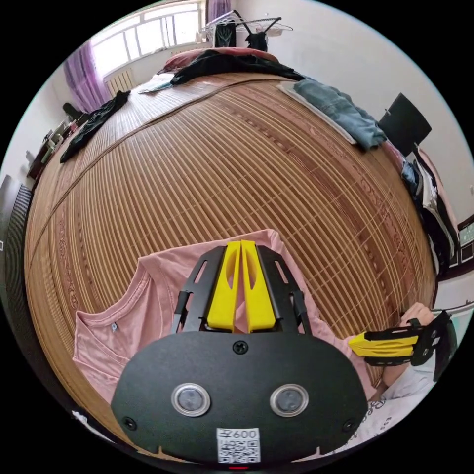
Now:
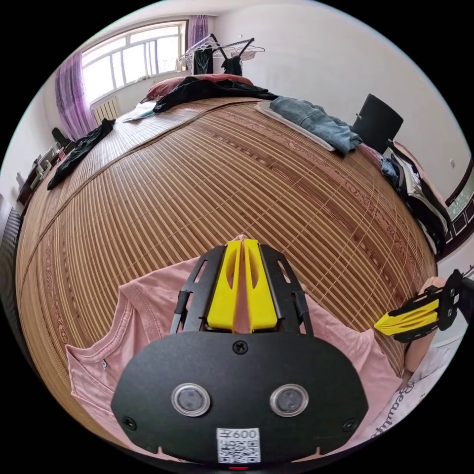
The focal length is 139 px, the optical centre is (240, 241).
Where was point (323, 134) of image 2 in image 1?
[346, 124]
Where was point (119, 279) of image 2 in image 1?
[133, 249]
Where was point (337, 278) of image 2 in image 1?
[336, 273]
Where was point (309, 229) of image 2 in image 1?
[317, 220]
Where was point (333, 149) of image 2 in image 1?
[354, 142]
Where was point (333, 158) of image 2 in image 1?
[353, 152]
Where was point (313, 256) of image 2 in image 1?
[316, 246]
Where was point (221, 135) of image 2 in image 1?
[240, 112]
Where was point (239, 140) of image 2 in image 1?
[258, 120]
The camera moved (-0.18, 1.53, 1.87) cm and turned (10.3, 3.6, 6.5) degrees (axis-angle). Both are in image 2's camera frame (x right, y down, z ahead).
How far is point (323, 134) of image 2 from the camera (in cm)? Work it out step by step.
In image 1: (346, 124)
Lens distortion: too large to triangulate
Depth ≈ 47.3 cm
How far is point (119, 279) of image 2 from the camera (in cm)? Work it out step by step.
In image 1: (133, 249)
Lens distortion: too large to triangulate
Depth ≈ 26.0 cm
